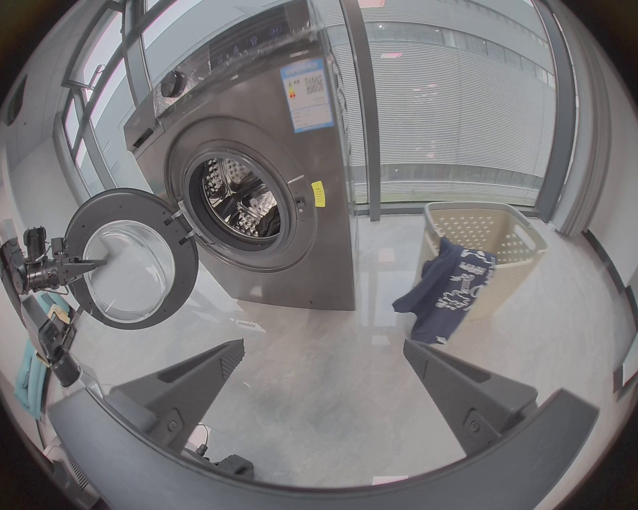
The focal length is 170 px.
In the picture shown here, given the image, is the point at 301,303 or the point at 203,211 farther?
the point at 301,303

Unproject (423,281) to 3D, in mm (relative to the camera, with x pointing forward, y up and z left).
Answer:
(399, -70, -267)

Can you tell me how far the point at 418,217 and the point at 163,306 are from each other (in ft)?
4.48

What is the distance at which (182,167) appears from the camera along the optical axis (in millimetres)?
337

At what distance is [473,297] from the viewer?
308 millimetres

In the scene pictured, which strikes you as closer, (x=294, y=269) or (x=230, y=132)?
(x=230, y=132)

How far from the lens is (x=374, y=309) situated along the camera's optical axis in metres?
0.64

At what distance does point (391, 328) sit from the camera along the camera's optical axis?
56.5 cm

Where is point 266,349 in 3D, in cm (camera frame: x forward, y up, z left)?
(59.2, -36.5, 20.1)

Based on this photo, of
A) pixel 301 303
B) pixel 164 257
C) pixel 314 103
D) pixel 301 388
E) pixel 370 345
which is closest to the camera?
pixel 314 103

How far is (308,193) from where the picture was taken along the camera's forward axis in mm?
340

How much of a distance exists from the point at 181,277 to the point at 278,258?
0.35 m

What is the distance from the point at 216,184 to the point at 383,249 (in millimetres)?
845

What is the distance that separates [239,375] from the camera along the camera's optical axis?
52.3cm

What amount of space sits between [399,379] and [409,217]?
92.3 cm

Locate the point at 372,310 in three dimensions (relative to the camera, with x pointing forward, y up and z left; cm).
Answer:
(63.5, -22.1, -20.7)

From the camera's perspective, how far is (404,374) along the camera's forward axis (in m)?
0.44

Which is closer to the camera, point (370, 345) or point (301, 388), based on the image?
point (301, 388)

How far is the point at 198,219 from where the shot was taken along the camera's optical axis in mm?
452

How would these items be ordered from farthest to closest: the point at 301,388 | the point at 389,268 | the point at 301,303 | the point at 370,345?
the point at 389,268 → the point at 301,303 → the point at 370,345 → the point at 301,388

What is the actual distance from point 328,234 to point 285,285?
0.28 meters

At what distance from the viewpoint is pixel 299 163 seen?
0.967 feet

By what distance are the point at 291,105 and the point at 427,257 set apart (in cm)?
51.0
